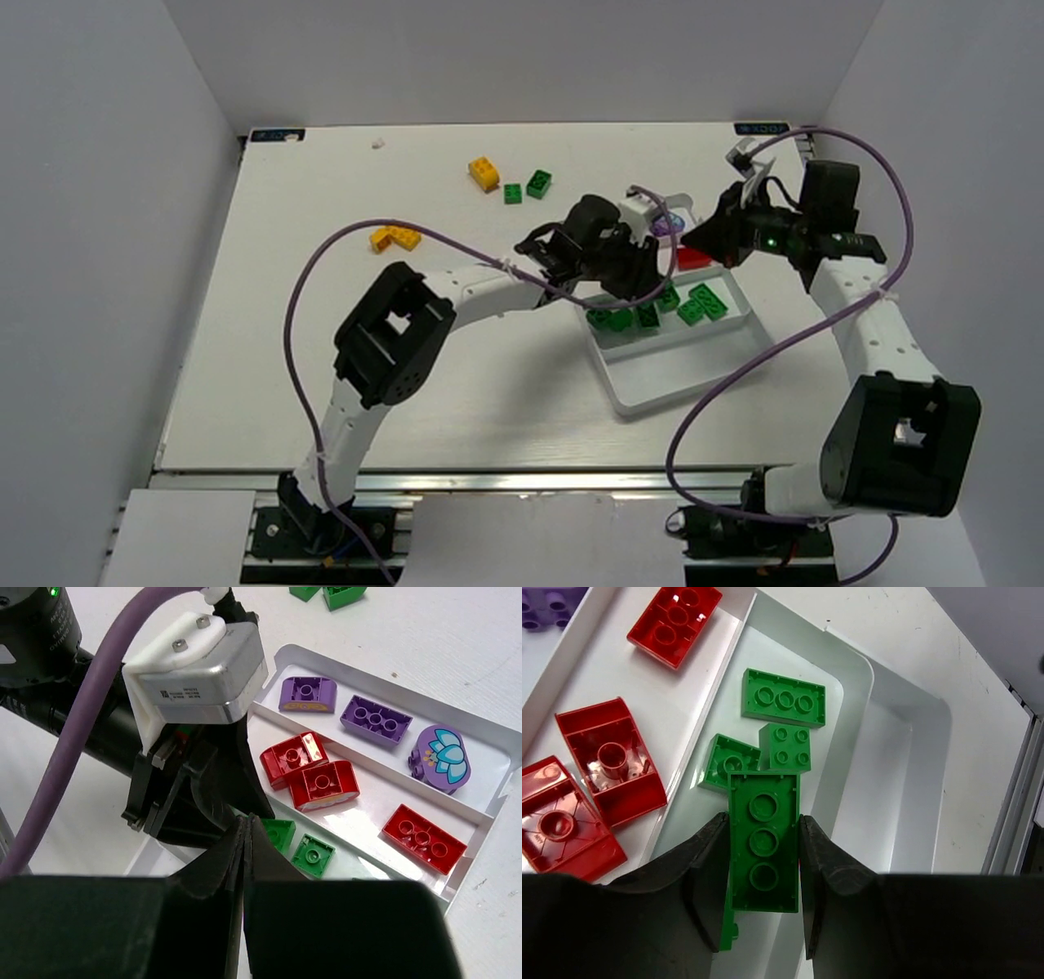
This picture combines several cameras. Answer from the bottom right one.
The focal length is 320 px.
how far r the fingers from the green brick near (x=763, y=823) 0.6 cm away.
